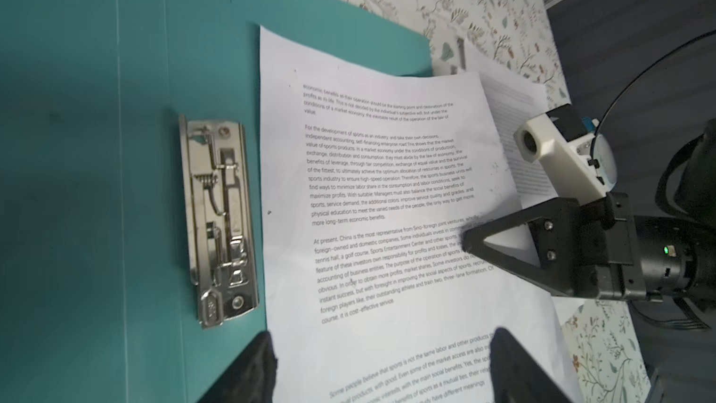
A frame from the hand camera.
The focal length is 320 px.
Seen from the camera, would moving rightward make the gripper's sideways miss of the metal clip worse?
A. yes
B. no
A
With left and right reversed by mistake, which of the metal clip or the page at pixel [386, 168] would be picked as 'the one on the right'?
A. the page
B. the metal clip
B
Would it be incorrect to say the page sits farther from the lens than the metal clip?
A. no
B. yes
A
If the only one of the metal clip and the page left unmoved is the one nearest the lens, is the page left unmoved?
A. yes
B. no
B
